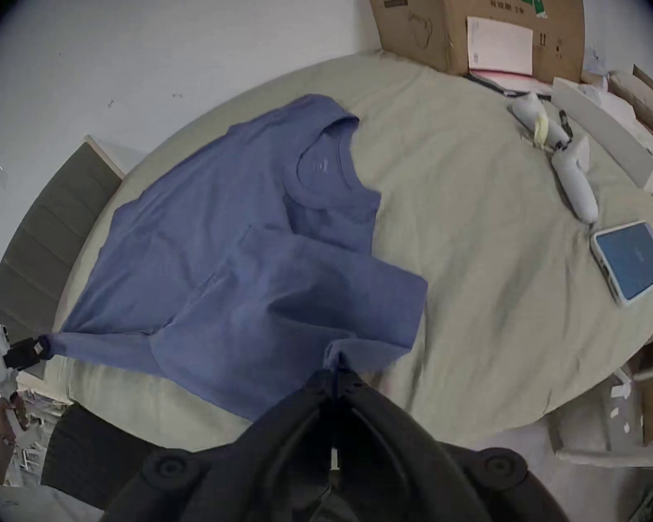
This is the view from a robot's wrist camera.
Question: State how much farther from the camera the spot at column 249, row 203 is than the spot at column 172, row 356. I need it in centimetres. No need to be exact.
Answer: Subtracting the depth of the spot at column 172, row 356 from that of the spot at column 249, row 203 gives 9 centimeters.

Question: depth of the spot at column 228, row 452
I need it in centimetres. No need to be exact.
Answer: The depth of the spot at column 228, row 452 is 5 centimeters.

Question: What's the camera depth reading for the spot at column 381, row 99 (centimetres)? No need to be exact.
Answer: Seen from the camera, the spot at column 381, row 99 lies at a depth of 35 centimeters.

Question: Distance from the spot at column 172, row 356 to the spot at column 249, row 203 (centimetres)? No need to be exact.
Answer: The actual distance between the spot at column 249, row 203 and the spot at column 172, row 356 is close to 19 centimeters.

Question: Which one is closer up, the spot at column 239, row 341 or the spot at column 387, row 429?
Answer: Depth-wise, of the spot at column 239, row 341 and the spot at column 387, row 429, the nearer is the spot at column 387, row 429.

Question: Find the depth of the spot at column 497, row 238. I need it in centimetres. No need to be exact.
Answer: The camera sees the spot at column 497, row 238 at a depth of 16 centimeters.

